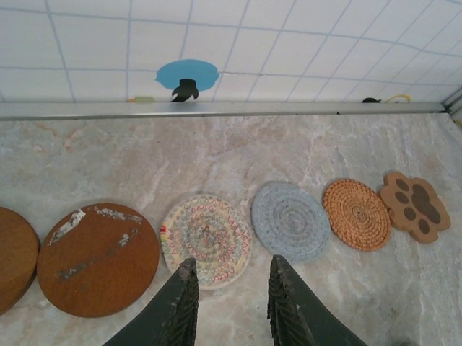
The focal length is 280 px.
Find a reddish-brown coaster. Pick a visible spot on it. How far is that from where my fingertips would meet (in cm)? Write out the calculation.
Where the fingertips would meet: pixel (234, 271), depth ~ 9.6 cm
Reddish-brown coaster: pixel (98, 261), depth ~ 26.9 cm
Ahead = object depth - fingertip depth = 26.9 - 9.6 = 17.3 cm
Right of the fingertips ~ -12.7 cm
Down from the fingertips ~ 5.0 cm
Distance = sqrt(ahead**2 + right**2 + down**2) = sqrt(17.3**2 + (-12.7)**2 + 5.0**2) = 22.0 cm
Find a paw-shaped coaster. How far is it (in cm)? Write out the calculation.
Location: (417, 212)
Opposite edges: (392, 171), (433, 240)
Apparent size = sqrt((433 - 392)**2 + (240 - 171)**2) = 80 px
True size ~ 11.7 cm
Distance from the camera = focal length * true size / apparent size = 280 * 11.7 / 80 = 41.0 cm
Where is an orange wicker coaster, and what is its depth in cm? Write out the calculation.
Location: (356, 212)
Opposite edges: (344, 178), (370, 250)
Apparent size = sqrt((370 - 344)**2 + (250 - 178)**2) = 77 px
True size ~ 10.6 cm
Distance from the camera = focal length * true size / apparent size = 280 * 10.6 / 77 = 38.5 cm
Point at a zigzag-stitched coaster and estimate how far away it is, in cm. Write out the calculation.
Location: (203, 228)
Opposite edges: (165, 218), (247, 263)
Apparent size = sqrt((247 - 165)**2 + (263 - 218)**2) = 94 px
True size ~ 10.3 cm
Distance from the camera = focal length * true size / apparent size = 280 * 10.3 / 94 = 30.7 cm
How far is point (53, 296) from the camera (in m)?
0.25
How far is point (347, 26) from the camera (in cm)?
39.9
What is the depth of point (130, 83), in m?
0.39
